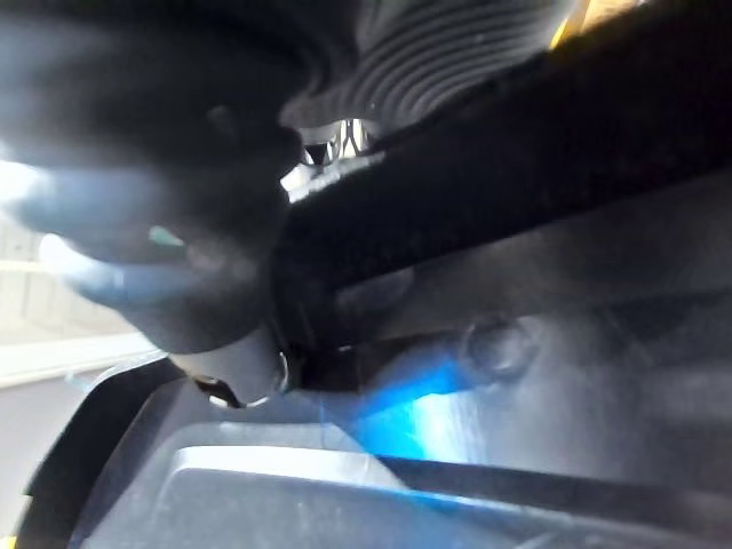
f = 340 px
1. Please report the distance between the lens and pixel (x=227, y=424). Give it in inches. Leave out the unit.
5.7
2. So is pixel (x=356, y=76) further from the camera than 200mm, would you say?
no
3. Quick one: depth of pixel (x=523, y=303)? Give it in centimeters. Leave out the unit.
9.9
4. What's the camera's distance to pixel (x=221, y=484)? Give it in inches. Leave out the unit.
5.0
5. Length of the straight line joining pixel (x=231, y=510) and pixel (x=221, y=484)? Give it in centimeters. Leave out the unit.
1.2
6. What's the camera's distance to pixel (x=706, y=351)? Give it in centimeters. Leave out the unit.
7.5
